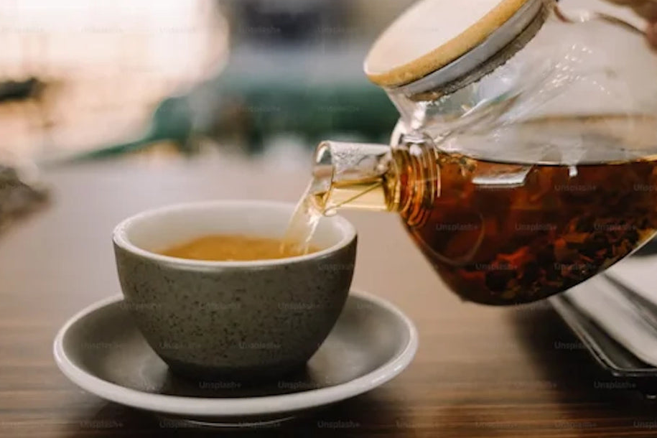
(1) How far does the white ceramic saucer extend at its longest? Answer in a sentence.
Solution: My estimate is 14.5 centimeters.
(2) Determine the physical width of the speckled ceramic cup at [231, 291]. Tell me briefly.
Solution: Something like 9.0 centimeters.
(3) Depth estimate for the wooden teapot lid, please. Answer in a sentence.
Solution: The depth is 60.8 centimeters.
